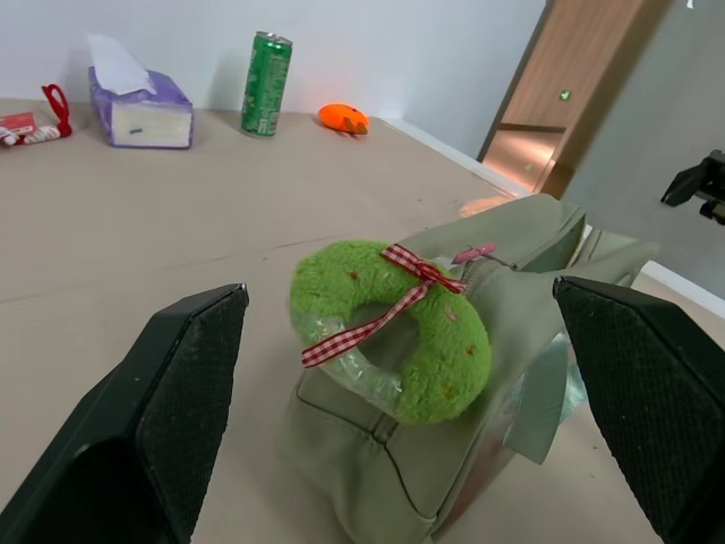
is the camera less than 800 millimeters away from the tissue box at 139,111
(A) No
(B) Yes
B
Distance of the can at 266,83 from the lens?
(A) 388 millimeters
(B) 627 millimeters
B
Does pixel 641,464 lie beyond 41 millimeters of the camera?
(A) No
(B) Yes
B
